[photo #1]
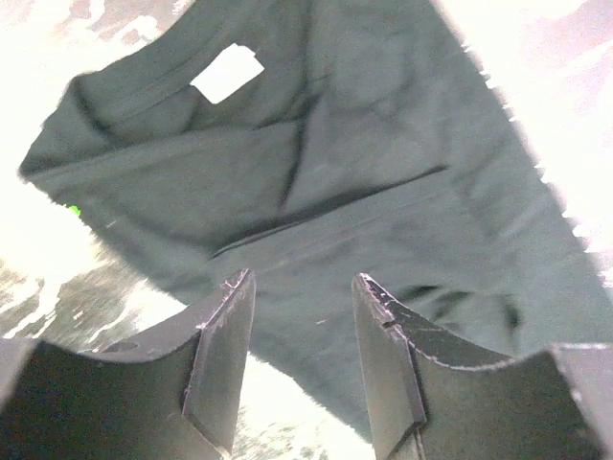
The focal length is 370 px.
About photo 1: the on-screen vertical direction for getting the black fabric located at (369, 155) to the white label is up
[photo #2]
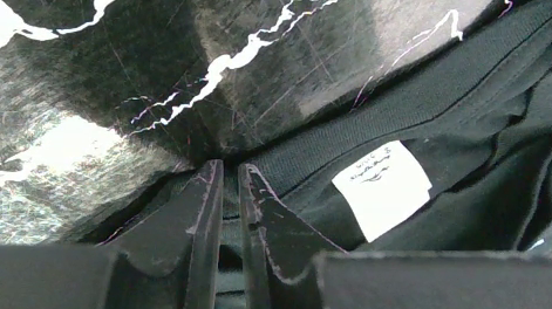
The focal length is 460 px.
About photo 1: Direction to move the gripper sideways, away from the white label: right.
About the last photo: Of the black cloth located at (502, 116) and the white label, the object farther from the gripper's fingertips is the black cloth.
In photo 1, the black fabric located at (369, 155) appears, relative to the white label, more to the right.
